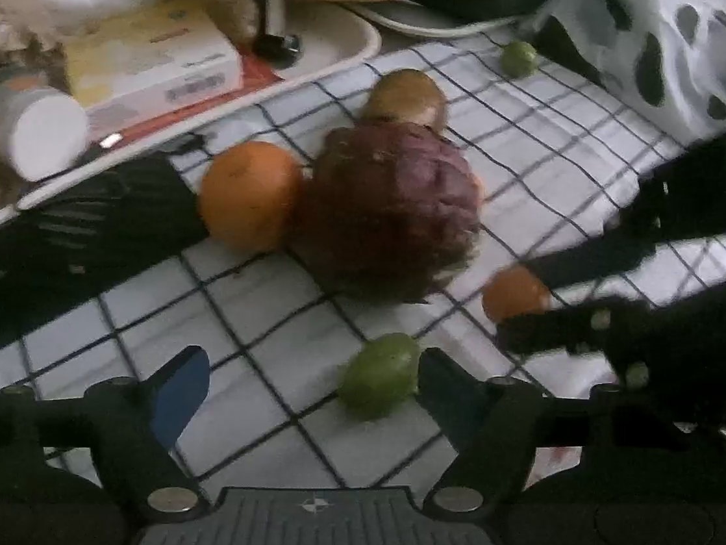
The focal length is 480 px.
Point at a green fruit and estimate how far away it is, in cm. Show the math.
Pixel: (378, 384)
Endpoints: (342, 404), (420, 345)
Size in pixels = √((420 − 342)² + (404 − 345)²) = 98 px
Real size ≈ 3.8 cm
Distance = focal length × real size / size in pixels = 480 × 3.8 / 98 = 18.6 cm
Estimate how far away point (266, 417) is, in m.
0.184
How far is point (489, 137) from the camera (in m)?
0.296
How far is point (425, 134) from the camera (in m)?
0.184
